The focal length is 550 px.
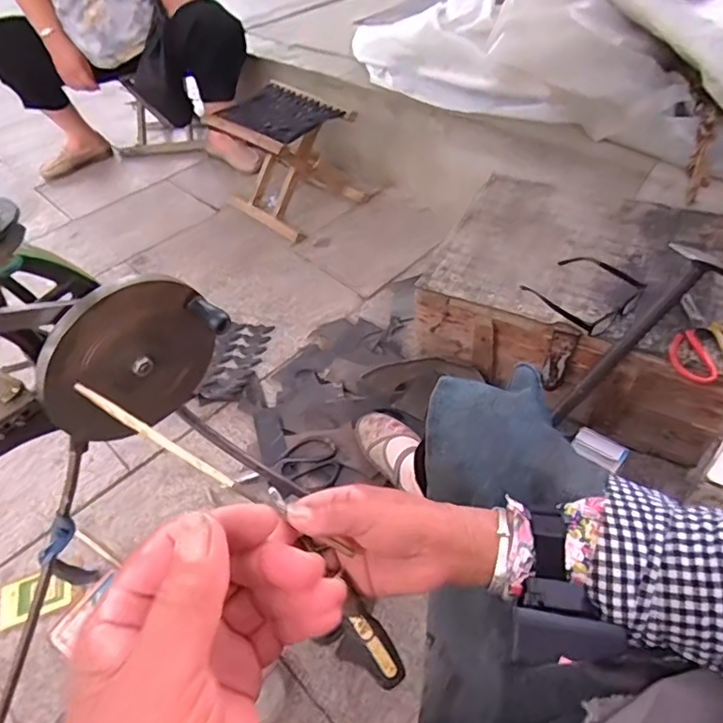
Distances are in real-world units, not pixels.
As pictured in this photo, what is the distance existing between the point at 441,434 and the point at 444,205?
41.33 inches

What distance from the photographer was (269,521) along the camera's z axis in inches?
8.55

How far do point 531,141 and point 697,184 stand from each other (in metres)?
0.34

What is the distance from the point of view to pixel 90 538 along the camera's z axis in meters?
0.91

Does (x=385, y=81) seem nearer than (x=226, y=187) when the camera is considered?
Yes

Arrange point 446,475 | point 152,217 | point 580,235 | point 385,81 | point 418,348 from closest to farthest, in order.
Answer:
point 446,475, point 580,235, point 418,348, point 385,81, point 152,217

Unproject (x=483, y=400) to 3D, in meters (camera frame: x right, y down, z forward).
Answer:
(0.102, 0.033, 0.460)

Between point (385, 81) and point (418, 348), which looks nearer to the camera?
point (418, 348)

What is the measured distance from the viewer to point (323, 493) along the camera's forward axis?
401 mm

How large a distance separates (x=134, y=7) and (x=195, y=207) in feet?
1.64

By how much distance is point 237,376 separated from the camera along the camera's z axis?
1121 mm

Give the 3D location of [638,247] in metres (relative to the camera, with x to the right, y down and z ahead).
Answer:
(0.460, -0.190, 0.907)

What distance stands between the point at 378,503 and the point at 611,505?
0.505ft

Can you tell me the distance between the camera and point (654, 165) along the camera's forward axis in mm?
1001

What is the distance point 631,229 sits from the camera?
93.0 cm

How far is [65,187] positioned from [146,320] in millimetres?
1455

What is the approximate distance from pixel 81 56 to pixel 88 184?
0.37 meters

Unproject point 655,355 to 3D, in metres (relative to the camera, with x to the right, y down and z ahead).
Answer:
(0.418, -0.009, 0.773)

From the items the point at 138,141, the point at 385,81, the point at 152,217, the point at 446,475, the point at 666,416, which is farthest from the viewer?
the point at 138,141

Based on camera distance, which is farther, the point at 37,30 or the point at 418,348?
the point at 37,30

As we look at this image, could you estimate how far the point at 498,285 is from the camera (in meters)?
0.90

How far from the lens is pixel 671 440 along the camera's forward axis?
889mm

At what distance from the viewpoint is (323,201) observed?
150.7 centimetres
